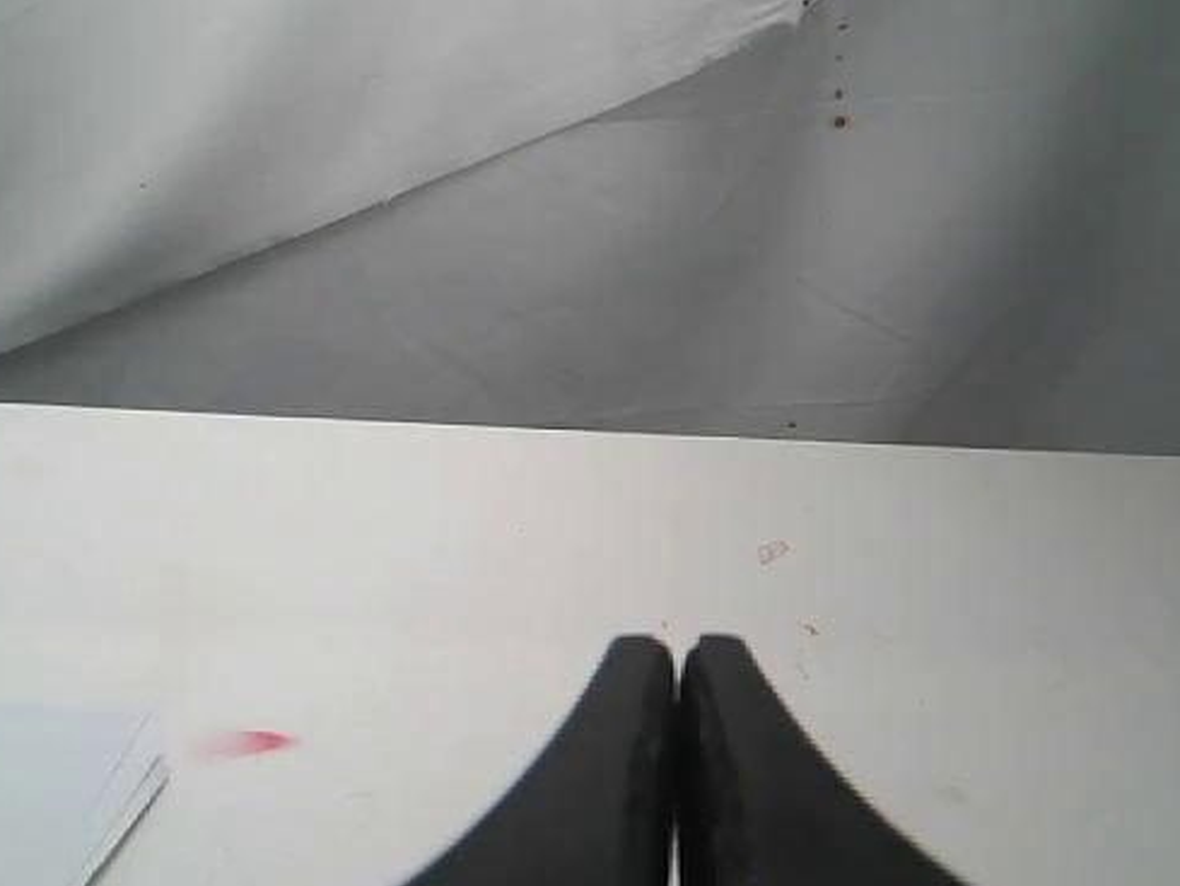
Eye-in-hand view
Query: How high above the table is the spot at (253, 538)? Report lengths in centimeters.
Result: 0.0 cm
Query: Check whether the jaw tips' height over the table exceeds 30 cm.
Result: No
